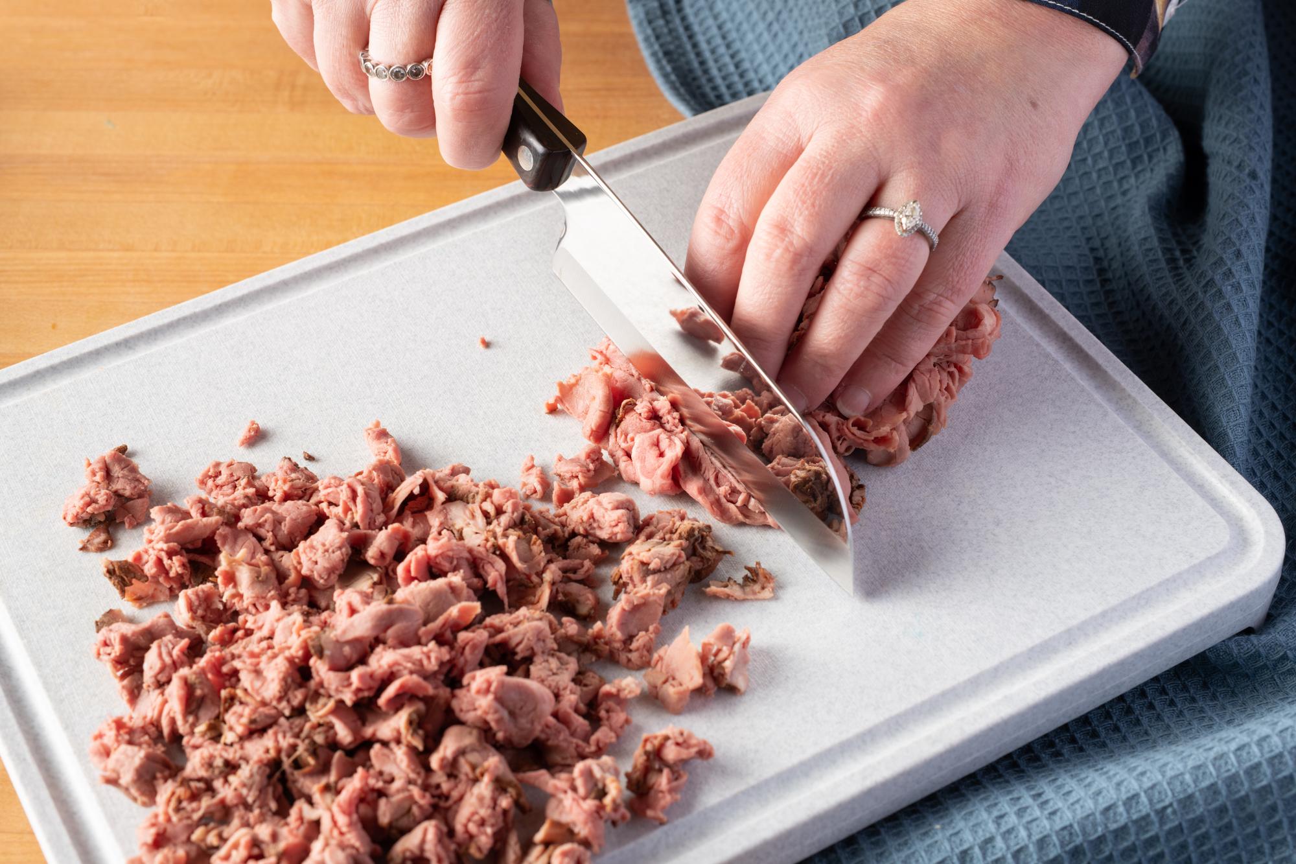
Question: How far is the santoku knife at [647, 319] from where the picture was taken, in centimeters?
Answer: 44.4 cm or so.

